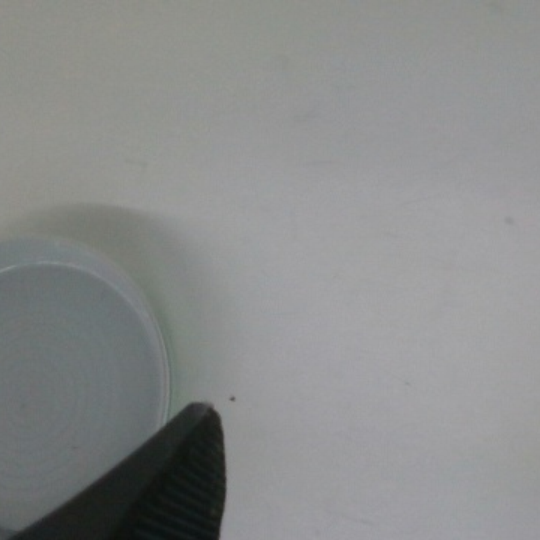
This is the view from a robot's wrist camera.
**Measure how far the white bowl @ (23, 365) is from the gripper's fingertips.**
34.3 cm

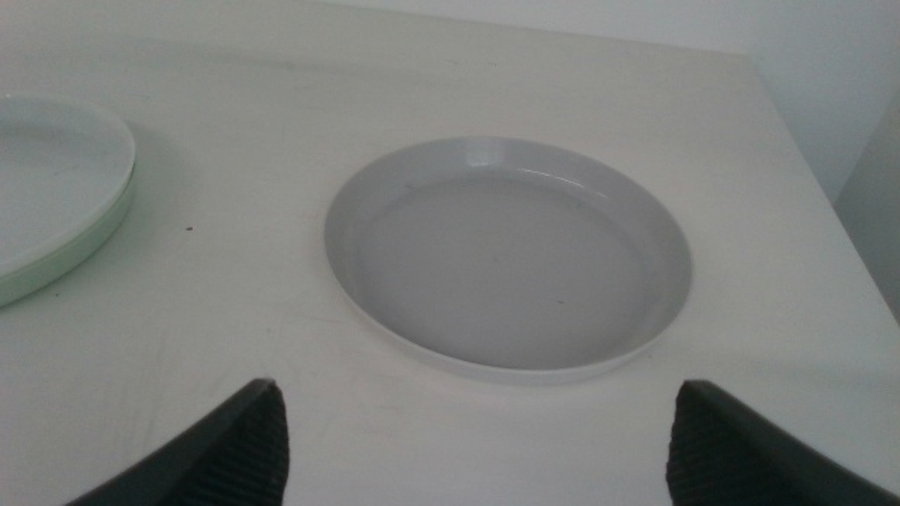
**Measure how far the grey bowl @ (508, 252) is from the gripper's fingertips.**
21.8 cm

